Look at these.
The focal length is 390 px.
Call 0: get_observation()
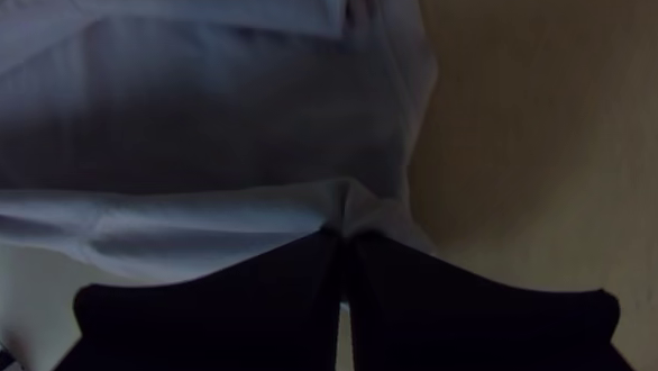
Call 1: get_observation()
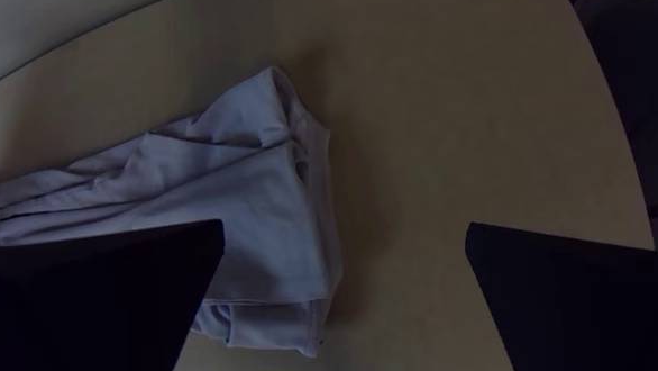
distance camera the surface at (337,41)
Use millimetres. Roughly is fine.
355 millimetres, roughly.
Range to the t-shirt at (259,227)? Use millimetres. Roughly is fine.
I'd estimate 304 millimetres.
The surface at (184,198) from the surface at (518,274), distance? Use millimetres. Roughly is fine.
About 302 millimetres apart.
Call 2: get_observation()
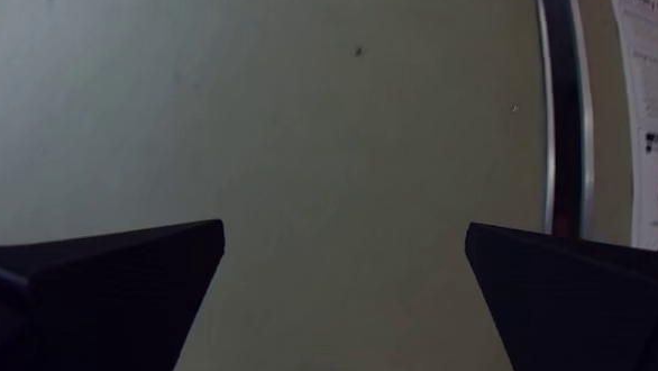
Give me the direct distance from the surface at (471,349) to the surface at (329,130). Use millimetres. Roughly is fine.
Straight line: 454 millimetres.
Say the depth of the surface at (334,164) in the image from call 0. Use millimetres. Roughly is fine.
186 millimetres or so.
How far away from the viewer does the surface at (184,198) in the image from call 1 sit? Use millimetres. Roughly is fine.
Maybe 329 millimetres.
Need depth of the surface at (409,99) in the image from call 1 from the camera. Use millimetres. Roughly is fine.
About 336 millimetres.
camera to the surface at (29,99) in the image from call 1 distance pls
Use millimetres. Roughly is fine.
Roughly 417 millimetres from the viewpoint.
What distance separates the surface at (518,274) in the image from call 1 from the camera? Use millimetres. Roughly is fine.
It's 81 millimetres away.
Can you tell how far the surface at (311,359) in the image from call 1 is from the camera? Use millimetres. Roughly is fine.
Close to 316 millimetres.
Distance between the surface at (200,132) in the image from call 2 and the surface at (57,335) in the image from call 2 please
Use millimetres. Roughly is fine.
Looks like 648 millimetres.
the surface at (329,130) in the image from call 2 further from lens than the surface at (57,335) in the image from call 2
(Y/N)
Y.
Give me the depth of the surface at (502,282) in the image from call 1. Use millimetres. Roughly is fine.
It's about 88 millimetres away.
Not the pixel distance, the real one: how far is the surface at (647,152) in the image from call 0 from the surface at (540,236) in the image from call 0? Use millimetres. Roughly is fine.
~84 millimetres
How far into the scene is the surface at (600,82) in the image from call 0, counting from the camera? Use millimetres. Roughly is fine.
Roughly 166 millimetres.
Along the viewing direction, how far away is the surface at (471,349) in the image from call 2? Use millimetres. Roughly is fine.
Close to 595 millimetres.
